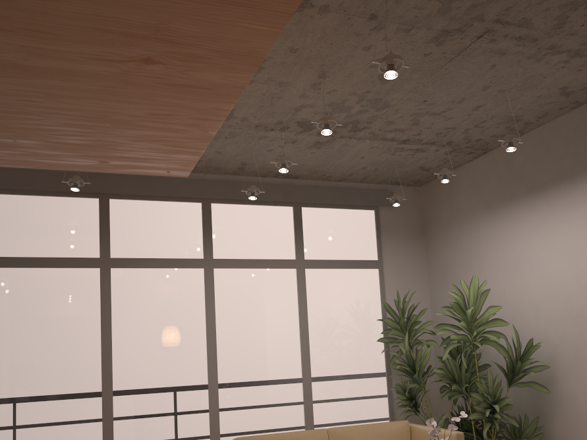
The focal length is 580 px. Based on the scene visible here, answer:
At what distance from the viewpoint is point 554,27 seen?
12.4 feet

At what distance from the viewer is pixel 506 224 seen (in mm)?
5735

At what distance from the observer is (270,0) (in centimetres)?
197

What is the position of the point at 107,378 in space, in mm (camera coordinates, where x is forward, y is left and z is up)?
(5325, 1754, -1489)

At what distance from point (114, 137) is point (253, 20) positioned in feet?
4.06

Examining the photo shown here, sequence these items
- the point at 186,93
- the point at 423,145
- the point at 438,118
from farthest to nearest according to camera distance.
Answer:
the point at 423,145 > the point at 438,118 > the point at 186,93

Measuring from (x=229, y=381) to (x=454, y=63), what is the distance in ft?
11.7

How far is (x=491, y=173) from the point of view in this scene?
19.6 ft

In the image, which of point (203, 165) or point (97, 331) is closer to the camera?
point (97, 331)

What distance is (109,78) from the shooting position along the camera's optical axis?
2400 millimetres

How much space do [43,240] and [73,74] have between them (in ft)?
11.4

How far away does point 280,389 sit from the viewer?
5.92 m

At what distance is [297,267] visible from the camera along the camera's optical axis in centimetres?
630

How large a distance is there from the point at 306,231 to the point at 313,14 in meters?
3.24

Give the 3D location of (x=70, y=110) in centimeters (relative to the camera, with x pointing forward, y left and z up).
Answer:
(267, 101, 49)

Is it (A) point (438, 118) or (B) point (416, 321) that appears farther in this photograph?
(B) point (416, 321)

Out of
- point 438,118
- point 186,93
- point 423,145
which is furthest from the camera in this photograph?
point 423,145

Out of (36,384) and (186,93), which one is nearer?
(186,93)

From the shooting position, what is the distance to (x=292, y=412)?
5.90 meters

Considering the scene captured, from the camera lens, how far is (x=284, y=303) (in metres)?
6.15

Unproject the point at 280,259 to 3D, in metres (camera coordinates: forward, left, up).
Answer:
(6.25, 0.14, -0.43)

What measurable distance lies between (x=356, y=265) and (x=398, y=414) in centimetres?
175

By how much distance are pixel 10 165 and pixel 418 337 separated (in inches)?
190
